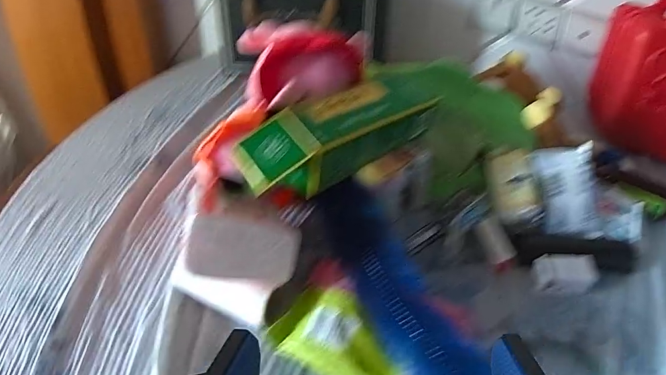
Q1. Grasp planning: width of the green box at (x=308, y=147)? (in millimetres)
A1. 70 millimetres

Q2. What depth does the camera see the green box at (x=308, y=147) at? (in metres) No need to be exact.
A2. 0.31 metres

